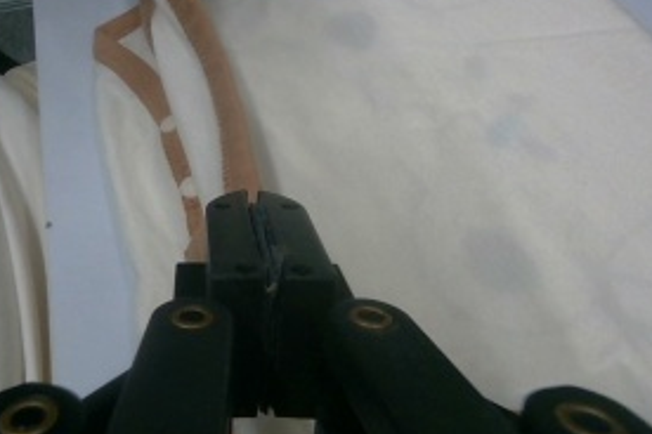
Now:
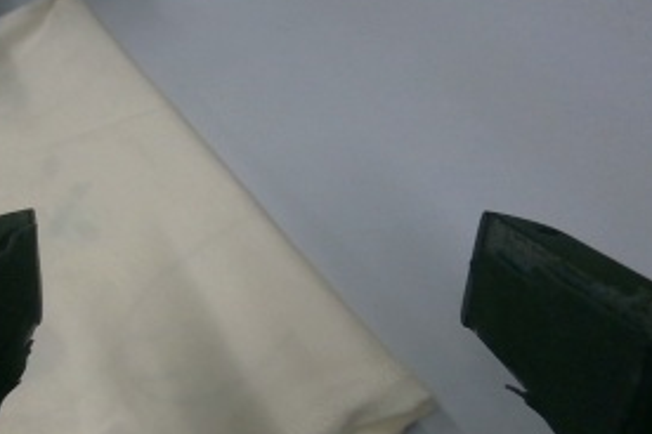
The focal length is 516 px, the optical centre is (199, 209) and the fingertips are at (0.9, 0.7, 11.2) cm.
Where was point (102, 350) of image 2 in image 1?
[589, 281]
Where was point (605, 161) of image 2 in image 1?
out of view
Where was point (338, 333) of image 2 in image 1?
out of view
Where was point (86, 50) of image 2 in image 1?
out of view
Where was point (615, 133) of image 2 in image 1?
out of view
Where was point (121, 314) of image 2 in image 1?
[603, 249]
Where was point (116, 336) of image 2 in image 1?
[603, 270]
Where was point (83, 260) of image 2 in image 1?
[541, 181]
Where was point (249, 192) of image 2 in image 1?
out of view
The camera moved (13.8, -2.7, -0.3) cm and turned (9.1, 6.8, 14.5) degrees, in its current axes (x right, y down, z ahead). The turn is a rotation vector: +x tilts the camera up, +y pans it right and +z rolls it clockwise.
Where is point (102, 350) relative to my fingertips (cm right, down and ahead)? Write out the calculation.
In image 1: (589, 281)
Lens distortion: small
With the camera's turn undone = (589, 281) rotated by (-9.1, -6.8, -14.5) degrees = (522, 269)
Shift in x = 522 - 102 = 420 px
Pixels from centre = 522 - 199 = 323 px
Depth = (focal length * move right - pixels from centre * move ahead) / shift = (516 * 13.8 - 323 * (-0.3)) / 420 = (7120.8 - (-96.9)) / 420 = 7217.7 / 420 = 17.2 cm
Right of the camera = (x - centre x) * depth / focal length = (102 - 199) * 17.2 / 516 = -3.2 cm
Down from the camera = (y - centre y) * depth / focal length = (350 - 209) * 17.2 / 516 = 4.7 cm
From the fingertips = (right, down, depth) - fingertips = (-3.2, 4.7, 17.2) - (0.9, 0.7, 11.2) = (-4.1, 4.0, 6.0) cm
Between the fingers? no
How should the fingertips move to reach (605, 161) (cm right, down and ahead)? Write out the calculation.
In image 1: out of view, so can't triangulate
Depth ≈ 19.2 cm
Right of the camera ≈ 15.3 cm
Down from the camera ≈ -1.8 cm
From the fingertips = (right, down, depth) - fingertips = (15.3, -1.8, 19.2) - (0.9, 0.7, 11.2) = (14.4, -2.5, 8.0) cm
Between the fingers? no
